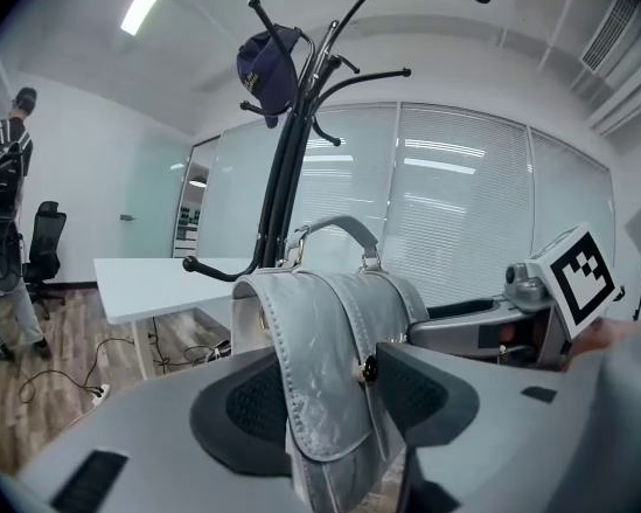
**Question:** Depth-wise, which is further back, the spot at pixel x=345, y=105 or the rack at x=283, y=168? Reply in plain English.
**Answer:** The spot at pixel x=345, y=105 is farther.

**Question:** How far away does the spot at pixel x=458, y=256 sit from the point where this was shot? Reply in plain English.
**Answer:** It's about 35.0 in away.

**Question:** Estimate depth: the spot at pixel x=217, y=130. Reply in plain English.
**Answer:** 79.1 in or so.

**Question:** I want to know how far the rack at x=283, y=168 is from the spot at pixel x=217, y=130. Reply in plain English.
**Answer:** ~107.9 in

**Question:** Depth-wise, the spot at pixel x=432, y=292 or the spot at pixel x=339, y=360: which comes first? Reply in plain English.
**Answer:** That would be the spot at pixel x=339, y=360.

**Question:** Less than 89 in from the camera: is that where the spot at pixel x=429, y=272 is?
**Answer:** Yes.

**Question:** Give me the range from the camera to the spot at pixel x=488, y=210. Reply in plain English.
**Answer:** The depth is 31.3 in.

